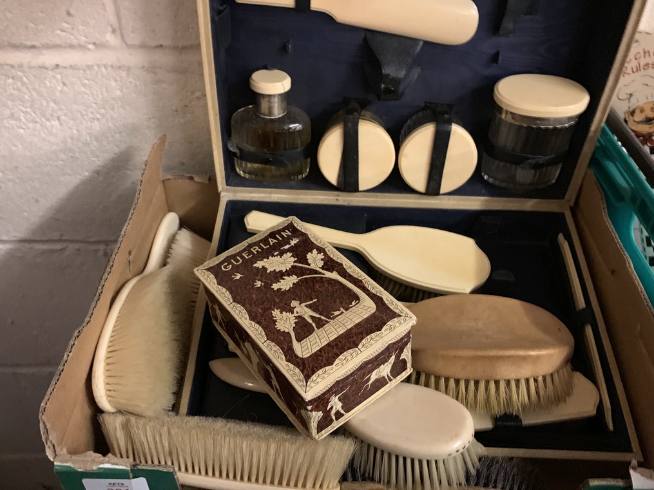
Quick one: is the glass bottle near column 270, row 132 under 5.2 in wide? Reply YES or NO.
YES.
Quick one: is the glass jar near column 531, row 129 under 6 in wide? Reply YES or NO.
YES.
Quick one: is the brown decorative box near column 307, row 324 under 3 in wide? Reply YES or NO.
NO.
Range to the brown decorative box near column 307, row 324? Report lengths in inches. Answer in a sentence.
Seen from the camera, the brown decorative box near column 307, row 324 lies at a depth of 22.1 in.
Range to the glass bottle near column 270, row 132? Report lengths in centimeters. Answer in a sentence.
Seen from the camera, the glass bottle near column 270, row 132 lies at a depth of 69.6 cm.
